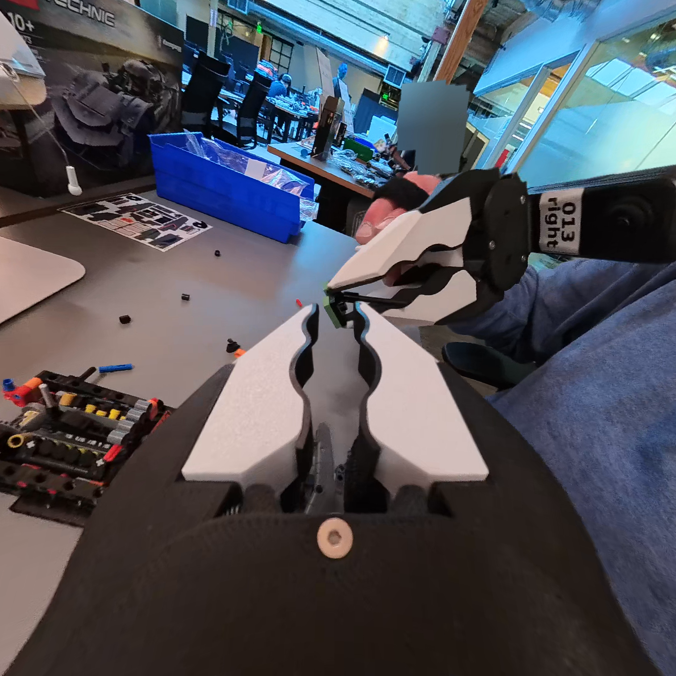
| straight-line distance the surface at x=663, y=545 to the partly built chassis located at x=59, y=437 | 15.1 inches. |
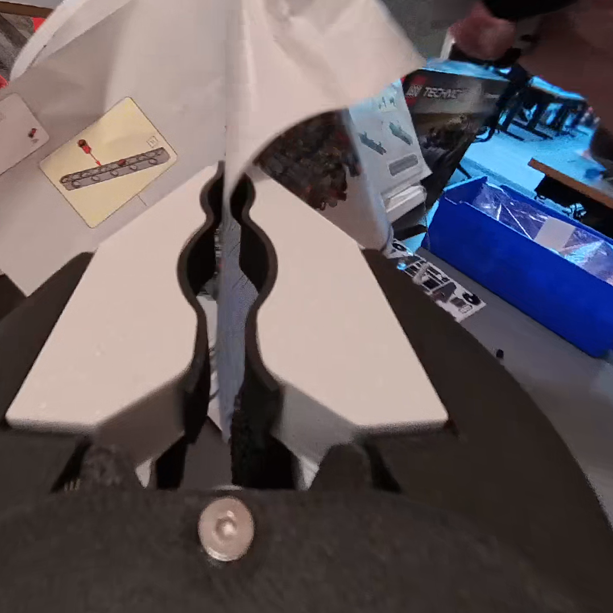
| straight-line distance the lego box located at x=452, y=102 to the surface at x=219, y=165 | 26.1 inches. |
